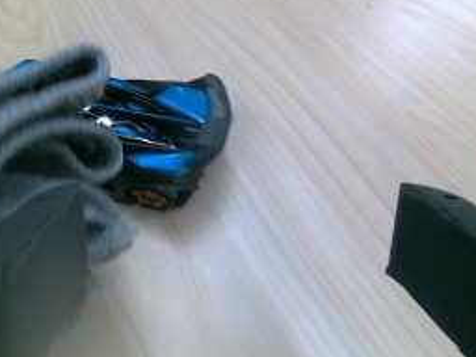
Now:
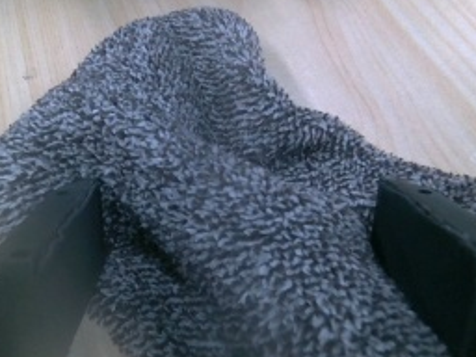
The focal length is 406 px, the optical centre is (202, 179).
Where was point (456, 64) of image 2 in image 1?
[295, 305]
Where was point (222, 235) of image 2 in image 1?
out of view
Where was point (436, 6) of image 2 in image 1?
[279, 244]
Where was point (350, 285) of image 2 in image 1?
out of view
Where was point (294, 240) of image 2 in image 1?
out of view
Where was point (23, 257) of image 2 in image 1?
on the gripper
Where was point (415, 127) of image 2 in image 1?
out of view
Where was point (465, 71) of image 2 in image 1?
[302, 312]
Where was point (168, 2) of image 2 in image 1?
hidden
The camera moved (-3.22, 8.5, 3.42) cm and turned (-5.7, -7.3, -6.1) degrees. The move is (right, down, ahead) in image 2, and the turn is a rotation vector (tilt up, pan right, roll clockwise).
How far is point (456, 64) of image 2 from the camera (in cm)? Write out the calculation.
In image 1: (295, 305)
Lens distortion: small
Without the rotation = (295, 305) rotated by (5.7, 7.3, 6.1) degrees = (336, 277)
Parallax in y = 277 − 64 = 213 px
Pixels from centre = 277 − 179 = 98 px
Depth = (focal length × move down − pixels from centre × move ahead) ÷ parallax = (406 × 8.5 − 98 × 3.42) ÷ 213 = (3451 − 335.16) ÷ 213 = 3115.84 ÷ 213 = 14.6 cm
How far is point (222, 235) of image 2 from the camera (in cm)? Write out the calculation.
In image 1: out of view, so can't triangulate
Depth ≈ 8.1 cm
